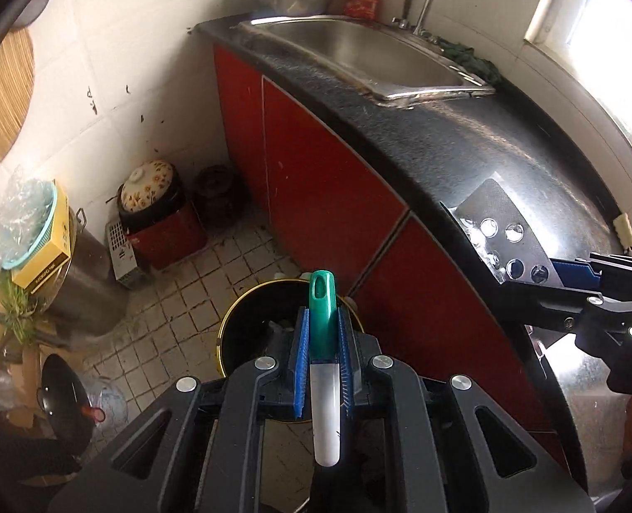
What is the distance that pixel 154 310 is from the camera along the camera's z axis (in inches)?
33.36

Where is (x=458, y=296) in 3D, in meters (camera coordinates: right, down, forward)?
(0.164, 0.048, 0.260)

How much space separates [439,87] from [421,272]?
11.25 inches

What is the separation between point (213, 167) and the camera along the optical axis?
0.923 m

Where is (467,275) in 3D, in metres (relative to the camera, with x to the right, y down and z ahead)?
(0.137, 0.018, 0.203)

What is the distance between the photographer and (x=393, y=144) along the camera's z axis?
22.2 centimetres

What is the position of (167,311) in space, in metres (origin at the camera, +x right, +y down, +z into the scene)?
(-0.577, 0.218, 0.854)

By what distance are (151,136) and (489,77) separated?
103.8cm

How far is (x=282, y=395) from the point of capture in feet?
0.227

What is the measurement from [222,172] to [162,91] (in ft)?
1.344

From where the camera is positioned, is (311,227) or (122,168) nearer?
(311,227)

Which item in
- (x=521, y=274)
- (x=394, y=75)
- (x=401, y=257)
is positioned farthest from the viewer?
(x=394, y=75)

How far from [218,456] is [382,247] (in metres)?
0.352

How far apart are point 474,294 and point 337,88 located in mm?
287

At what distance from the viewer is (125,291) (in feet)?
2.692

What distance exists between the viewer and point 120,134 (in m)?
0.598

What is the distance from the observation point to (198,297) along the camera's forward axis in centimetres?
89.6

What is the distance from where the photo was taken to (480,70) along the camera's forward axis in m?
0.367

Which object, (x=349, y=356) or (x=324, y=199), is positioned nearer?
(x=349, y=356)

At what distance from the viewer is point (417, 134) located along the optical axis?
0.777 ft

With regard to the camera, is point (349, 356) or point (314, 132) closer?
point (349, 356)

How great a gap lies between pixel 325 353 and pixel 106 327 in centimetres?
110.0

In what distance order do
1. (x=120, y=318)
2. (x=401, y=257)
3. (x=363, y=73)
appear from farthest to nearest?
(x=120, y=318) → (x=363, y=73) → (x=401, y=257)
